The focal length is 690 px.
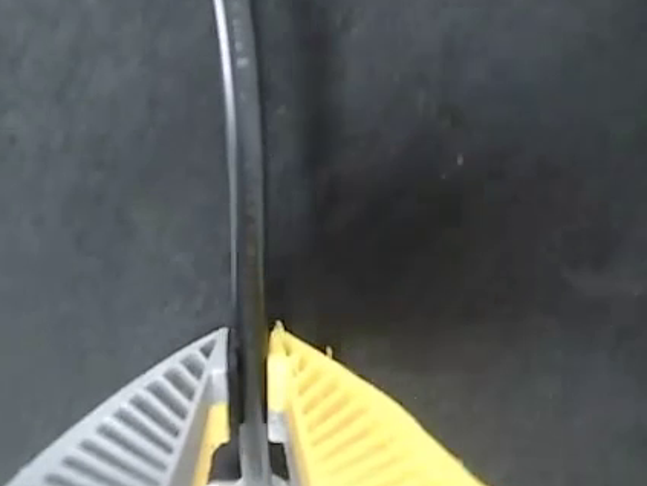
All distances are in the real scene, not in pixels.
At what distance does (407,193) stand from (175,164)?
0.039 meters

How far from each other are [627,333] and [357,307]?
0.050 meters

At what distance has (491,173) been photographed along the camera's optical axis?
114 millimetres

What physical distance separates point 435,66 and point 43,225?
0.072 metres

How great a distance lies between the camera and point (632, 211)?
4.63 inches

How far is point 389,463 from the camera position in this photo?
0.095 m

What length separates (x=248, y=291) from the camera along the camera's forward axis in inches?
4.61

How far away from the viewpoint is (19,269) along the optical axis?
12.8 cm

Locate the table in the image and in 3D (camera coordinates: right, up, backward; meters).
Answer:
(568, 115), at (0.037, 0.019, -0.108)

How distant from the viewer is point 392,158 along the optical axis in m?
0.112

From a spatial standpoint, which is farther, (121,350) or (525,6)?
(121,350)

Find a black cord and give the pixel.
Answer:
[248,161]

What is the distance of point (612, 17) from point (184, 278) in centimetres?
8.1

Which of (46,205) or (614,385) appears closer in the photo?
(46,205)

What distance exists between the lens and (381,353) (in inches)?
5.47

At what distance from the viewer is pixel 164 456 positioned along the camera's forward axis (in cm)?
9.4

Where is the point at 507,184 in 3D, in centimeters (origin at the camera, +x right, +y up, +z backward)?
(3.0, 1.0, -11.5)

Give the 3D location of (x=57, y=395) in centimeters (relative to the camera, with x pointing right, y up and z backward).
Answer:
(-5.8, -3.3, -14.8)

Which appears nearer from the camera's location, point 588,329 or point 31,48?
point 31,48
